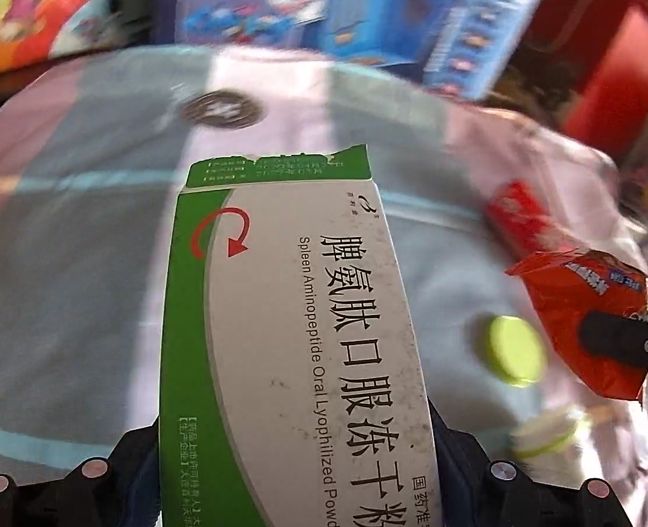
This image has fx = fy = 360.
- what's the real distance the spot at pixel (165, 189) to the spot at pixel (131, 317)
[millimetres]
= 108
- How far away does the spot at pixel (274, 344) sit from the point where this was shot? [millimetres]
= 90
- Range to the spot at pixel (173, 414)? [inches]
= 3.1
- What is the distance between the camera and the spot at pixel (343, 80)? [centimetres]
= 38.0
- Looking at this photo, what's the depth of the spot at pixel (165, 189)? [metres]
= 0.244
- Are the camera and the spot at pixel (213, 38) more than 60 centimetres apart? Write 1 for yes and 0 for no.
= 0
